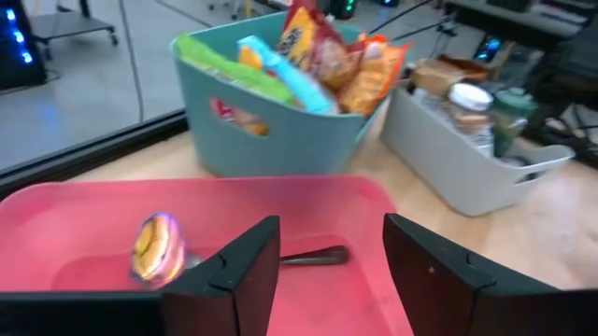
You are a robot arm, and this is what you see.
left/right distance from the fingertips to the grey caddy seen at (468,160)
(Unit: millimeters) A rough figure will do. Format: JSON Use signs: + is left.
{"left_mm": -165}
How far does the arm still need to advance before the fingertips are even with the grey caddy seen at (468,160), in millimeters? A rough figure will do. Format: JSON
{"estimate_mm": 206}
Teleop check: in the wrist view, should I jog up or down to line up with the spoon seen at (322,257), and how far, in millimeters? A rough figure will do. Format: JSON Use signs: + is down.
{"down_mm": 105}
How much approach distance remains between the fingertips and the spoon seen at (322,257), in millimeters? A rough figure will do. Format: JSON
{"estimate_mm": 126}
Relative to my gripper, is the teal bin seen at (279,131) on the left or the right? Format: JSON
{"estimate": "left"}
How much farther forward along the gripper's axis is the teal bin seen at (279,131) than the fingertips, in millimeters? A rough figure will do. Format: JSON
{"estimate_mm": 131}
